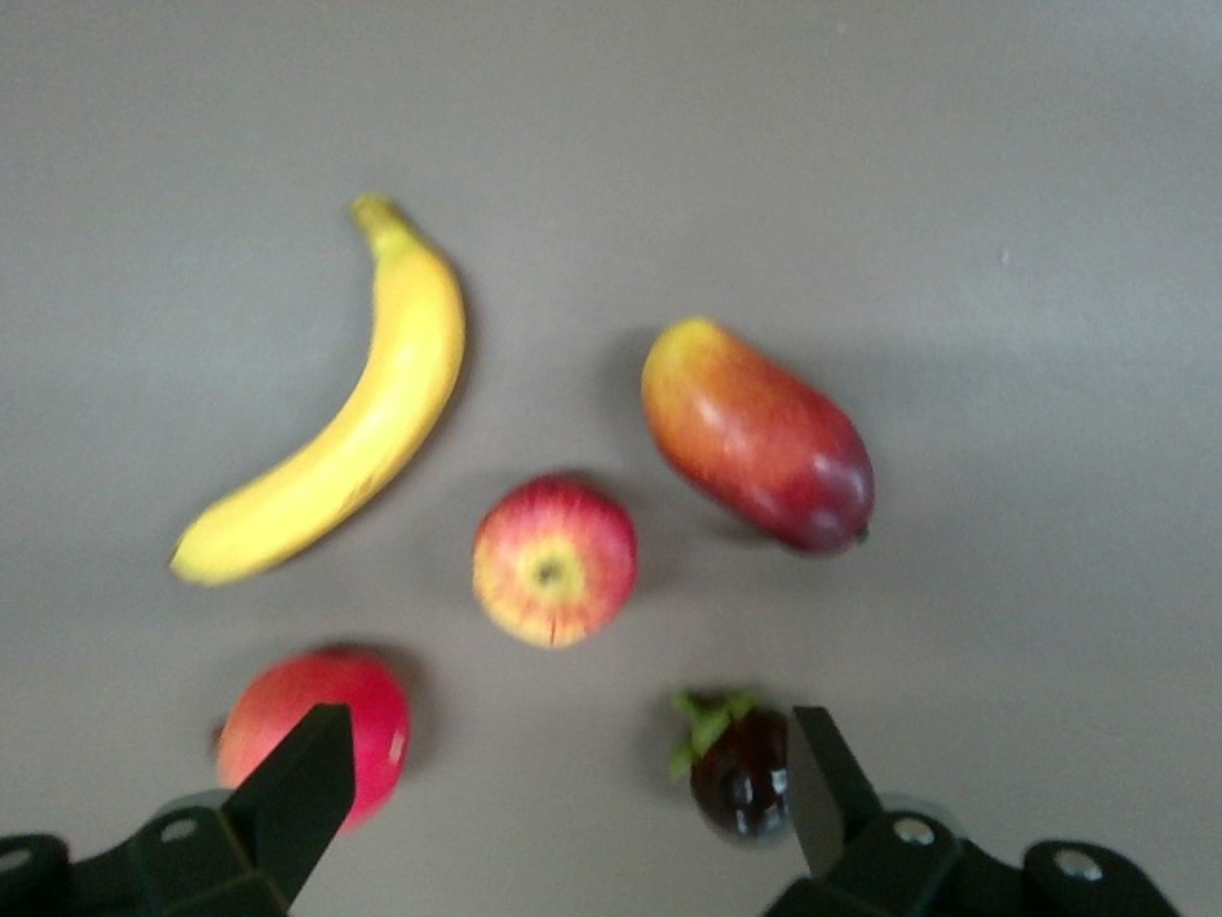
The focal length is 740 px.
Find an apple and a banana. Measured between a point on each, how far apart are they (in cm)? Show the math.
Apple: at (554, 562), depth: about 29.8 cm
Banana: at (273, 516), depth: about 32.5 cm
Gap in the image plane: about 12.7 cm
Depth gap = 32.5 - 29.8 = 2.7 cm
Straight-line distance = sqrt(gap in the image plane^2 + depth gap^2) = sqrt(12.7^2 + 2.7^2) = 13.0 cm
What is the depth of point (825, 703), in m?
0.37
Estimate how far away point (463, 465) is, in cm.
35.7
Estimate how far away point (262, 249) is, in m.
0.34
